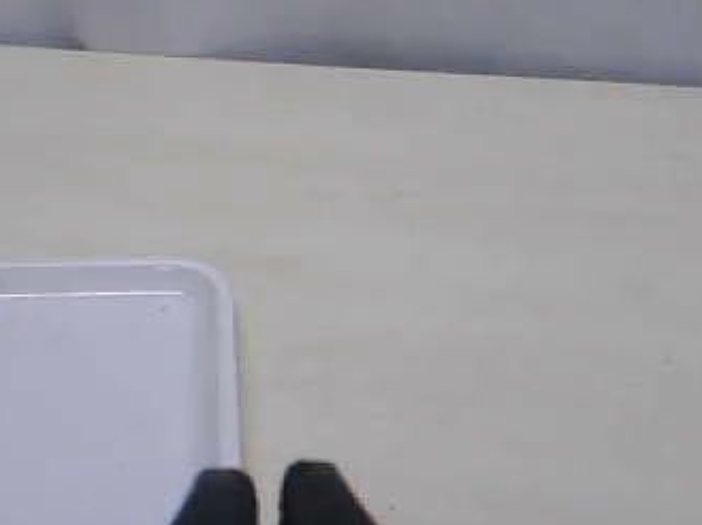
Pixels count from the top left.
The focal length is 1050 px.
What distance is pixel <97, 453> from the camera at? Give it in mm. 391 mm
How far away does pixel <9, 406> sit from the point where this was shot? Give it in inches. 16.1 in
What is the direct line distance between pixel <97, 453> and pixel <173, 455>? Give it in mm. 29 mm
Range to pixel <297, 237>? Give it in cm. 53.1 cm
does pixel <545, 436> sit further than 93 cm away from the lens no
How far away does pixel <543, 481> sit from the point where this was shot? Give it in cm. 39.6 cm
